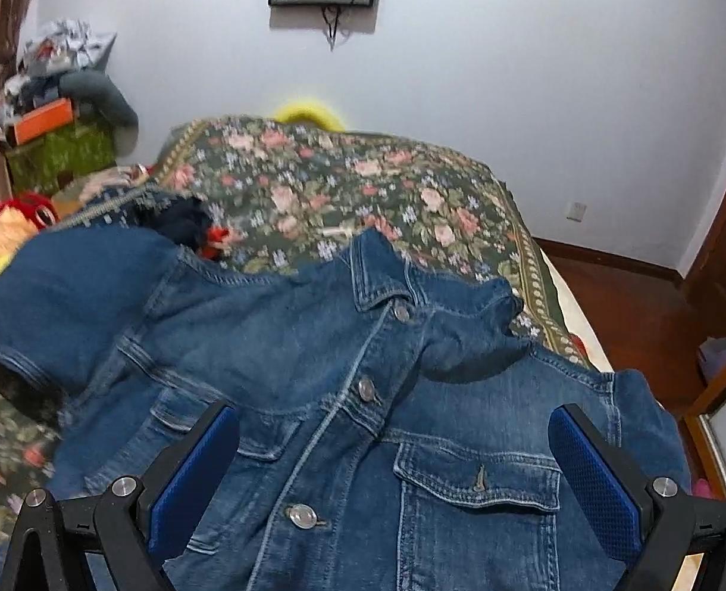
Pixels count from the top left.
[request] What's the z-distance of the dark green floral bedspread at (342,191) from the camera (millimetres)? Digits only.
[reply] 605
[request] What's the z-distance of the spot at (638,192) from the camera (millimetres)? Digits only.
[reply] 1367
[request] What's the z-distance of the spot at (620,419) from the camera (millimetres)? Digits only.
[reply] 260
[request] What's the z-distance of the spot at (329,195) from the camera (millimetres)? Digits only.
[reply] 613
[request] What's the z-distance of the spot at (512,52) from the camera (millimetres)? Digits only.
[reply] 1105
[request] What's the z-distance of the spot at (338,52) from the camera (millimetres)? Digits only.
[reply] 1195
